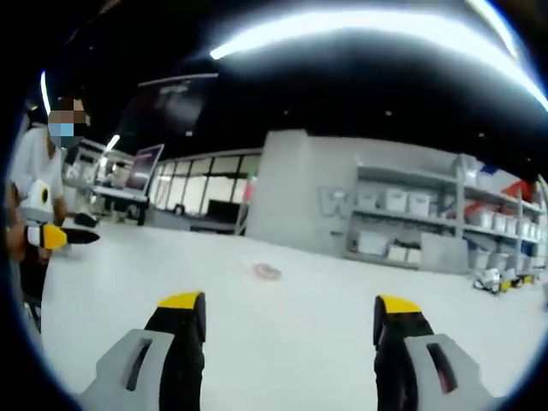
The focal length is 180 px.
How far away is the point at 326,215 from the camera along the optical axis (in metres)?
2.816

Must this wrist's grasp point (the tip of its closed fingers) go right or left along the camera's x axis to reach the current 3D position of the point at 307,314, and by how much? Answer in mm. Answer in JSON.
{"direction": "right", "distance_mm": 26}

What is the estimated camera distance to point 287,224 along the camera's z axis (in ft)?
9.777

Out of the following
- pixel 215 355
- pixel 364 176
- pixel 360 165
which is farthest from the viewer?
pixel 364 176

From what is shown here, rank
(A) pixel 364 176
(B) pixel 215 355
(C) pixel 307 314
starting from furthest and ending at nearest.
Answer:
(A) pixel 364 176 → (C) pixel 307 314 → (B) pixel 215 355

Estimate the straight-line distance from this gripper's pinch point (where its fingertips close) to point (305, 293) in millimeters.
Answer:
284

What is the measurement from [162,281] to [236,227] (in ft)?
9.161

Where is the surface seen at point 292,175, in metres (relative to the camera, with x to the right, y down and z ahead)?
(0.117, -0.635, 3.047)

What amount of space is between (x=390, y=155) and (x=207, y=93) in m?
2.854

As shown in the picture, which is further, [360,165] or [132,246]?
[360,165]

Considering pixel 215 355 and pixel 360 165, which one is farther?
pixel 360 165

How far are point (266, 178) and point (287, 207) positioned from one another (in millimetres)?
655

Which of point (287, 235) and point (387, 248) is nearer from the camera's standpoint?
point (387, 248)

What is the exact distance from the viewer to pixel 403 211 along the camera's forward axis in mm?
1835

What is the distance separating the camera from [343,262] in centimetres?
94.5

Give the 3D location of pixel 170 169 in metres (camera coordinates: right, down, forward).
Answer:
(-3.747, -1.421, 4.980)

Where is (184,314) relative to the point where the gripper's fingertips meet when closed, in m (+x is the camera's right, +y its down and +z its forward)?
(-0.062, -0.005, -0.057)

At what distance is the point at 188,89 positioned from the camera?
0.633 meters

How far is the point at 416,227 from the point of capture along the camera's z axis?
225.1 centimetres

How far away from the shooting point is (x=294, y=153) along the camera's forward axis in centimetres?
308.5

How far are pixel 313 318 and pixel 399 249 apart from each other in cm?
224.2

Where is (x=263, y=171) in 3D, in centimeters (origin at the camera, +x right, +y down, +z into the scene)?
(-40.0, -75.2, 320.9)

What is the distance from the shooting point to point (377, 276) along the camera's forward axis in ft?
2.131

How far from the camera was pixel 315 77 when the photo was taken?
1.850 meters

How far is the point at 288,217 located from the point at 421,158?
2.531 m

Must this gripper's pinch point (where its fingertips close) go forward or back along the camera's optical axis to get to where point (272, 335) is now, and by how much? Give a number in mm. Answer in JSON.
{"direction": "forward", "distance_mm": 66}

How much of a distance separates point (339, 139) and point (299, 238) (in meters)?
1.821
